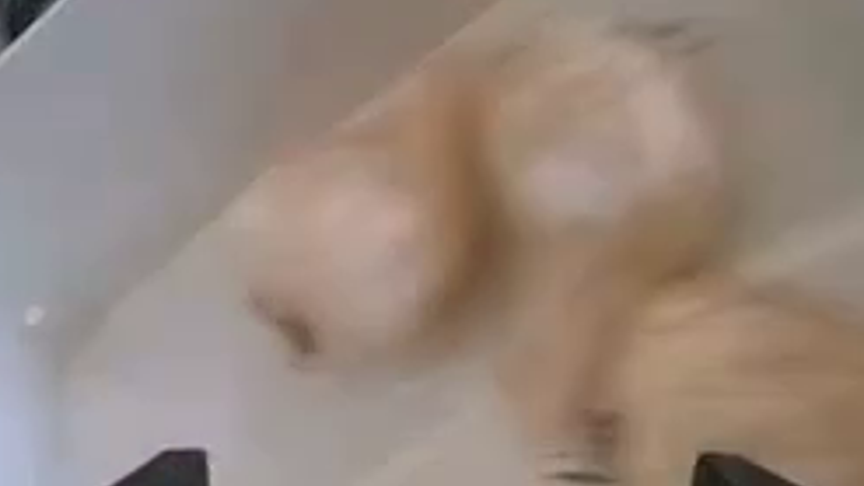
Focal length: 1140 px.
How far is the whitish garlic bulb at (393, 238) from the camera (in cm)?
20.9
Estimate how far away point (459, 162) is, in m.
0.20
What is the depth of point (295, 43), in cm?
21.4
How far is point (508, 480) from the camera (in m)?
0.21
